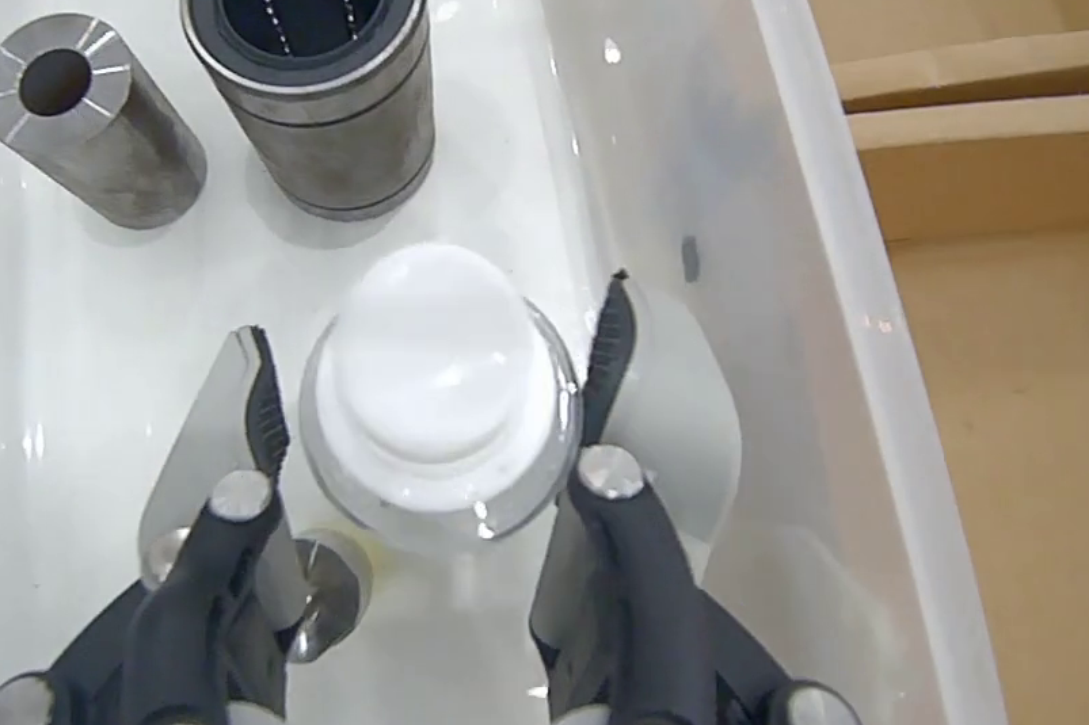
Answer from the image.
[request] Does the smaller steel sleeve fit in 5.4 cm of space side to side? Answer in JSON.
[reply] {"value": true}
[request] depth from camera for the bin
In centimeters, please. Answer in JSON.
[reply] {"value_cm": 9.6}
